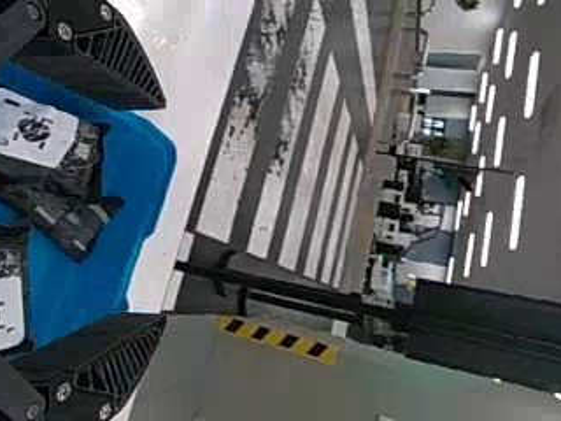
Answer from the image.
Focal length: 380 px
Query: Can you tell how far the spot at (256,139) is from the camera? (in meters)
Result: 2.614 meters
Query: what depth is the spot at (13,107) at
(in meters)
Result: 0.328 meters
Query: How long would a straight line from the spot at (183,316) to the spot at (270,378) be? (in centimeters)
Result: 67.8 centimeters
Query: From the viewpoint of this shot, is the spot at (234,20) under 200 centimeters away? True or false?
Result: true
